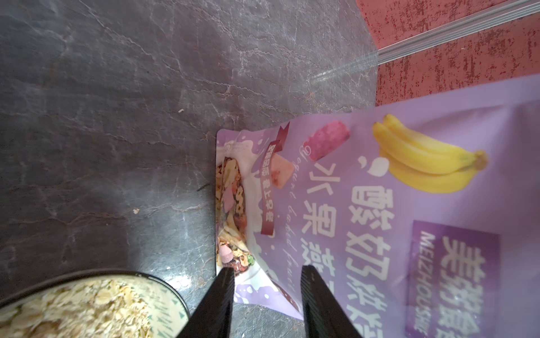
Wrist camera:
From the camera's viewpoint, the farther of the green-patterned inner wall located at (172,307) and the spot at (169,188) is the spot at (169,188).
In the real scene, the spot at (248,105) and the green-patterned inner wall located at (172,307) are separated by 194 mm, point to point.
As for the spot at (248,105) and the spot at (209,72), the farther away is the spot at (248,105).
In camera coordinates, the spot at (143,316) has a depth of 131 mm.
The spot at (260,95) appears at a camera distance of 247 mm.
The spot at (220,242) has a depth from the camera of 185 mm.
